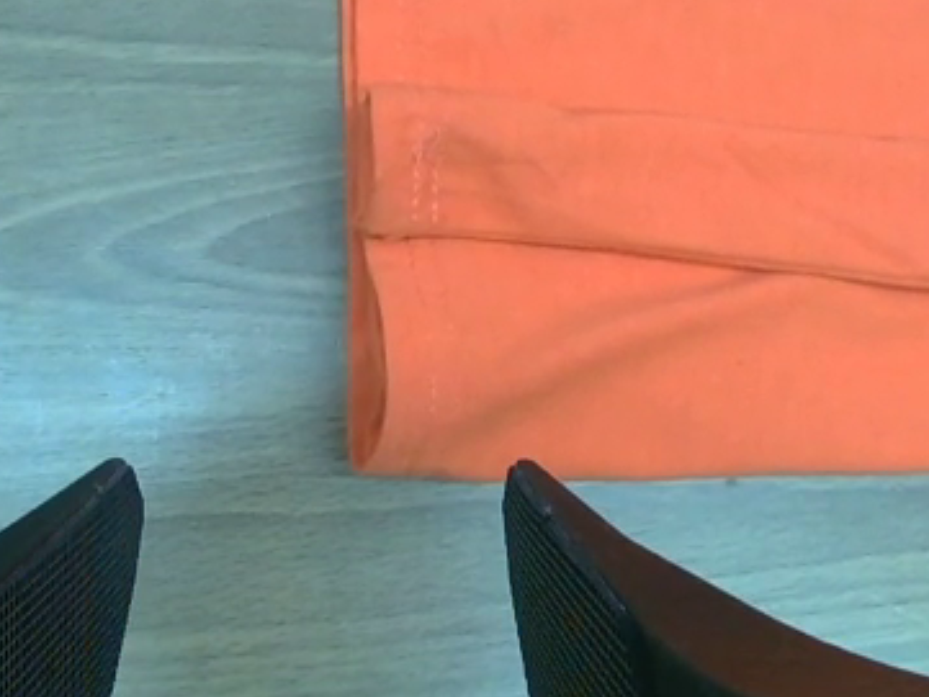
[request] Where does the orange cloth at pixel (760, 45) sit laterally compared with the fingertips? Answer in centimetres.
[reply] 11.5 centimetres to the right
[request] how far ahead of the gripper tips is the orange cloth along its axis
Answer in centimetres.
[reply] 15.7 centimetres
